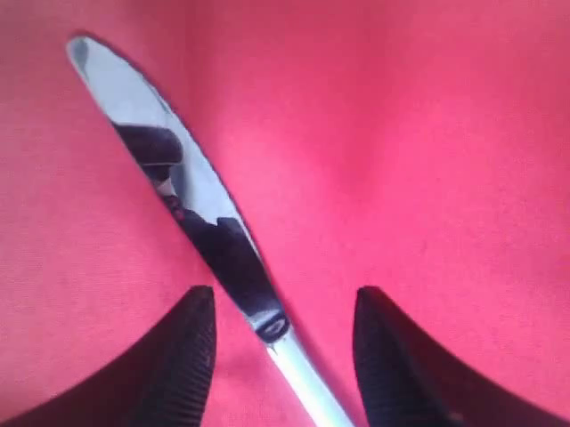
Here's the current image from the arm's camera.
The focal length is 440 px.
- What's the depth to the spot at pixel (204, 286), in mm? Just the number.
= 117
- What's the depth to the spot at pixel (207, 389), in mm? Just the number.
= 108
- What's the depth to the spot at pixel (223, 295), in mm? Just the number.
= 130
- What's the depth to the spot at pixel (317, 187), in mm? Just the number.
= 134
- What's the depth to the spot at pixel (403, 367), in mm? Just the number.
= 80
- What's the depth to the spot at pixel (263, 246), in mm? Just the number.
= 132
